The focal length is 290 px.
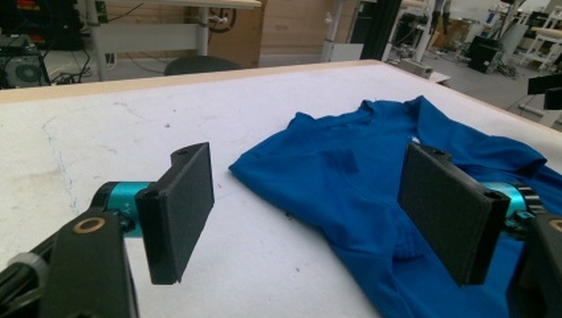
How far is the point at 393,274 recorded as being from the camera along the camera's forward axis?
0.162 meters

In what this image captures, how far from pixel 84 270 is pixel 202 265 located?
12.1 centimetres

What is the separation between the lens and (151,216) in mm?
70

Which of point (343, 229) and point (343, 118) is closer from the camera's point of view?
point (343, 229)

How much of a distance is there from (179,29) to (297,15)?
1127mm

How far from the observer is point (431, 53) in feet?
12.327

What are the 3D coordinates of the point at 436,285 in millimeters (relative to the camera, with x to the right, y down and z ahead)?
(96, 78, 176)

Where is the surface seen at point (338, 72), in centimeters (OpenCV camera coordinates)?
(10.7, -16.2, 53.4)

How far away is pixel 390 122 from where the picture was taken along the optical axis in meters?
0.366

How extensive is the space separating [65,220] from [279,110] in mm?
241

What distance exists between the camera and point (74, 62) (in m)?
1.825

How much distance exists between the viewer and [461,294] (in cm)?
17.5

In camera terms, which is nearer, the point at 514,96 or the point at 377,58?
the point at 377,58

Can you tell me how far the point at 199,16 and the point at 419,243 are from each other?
1.713 m

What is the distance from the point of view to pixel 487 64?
3552 mm

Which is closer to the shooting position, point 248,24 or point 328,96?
point 328,96

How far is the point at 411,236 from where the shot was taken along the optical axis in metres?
0.197

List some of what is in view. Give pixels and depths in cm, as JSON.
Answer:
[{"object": "shirt", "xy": [370, 179], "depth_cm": 25.8}, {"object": "sheet", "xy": [133, 125], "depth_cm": 27.2}]
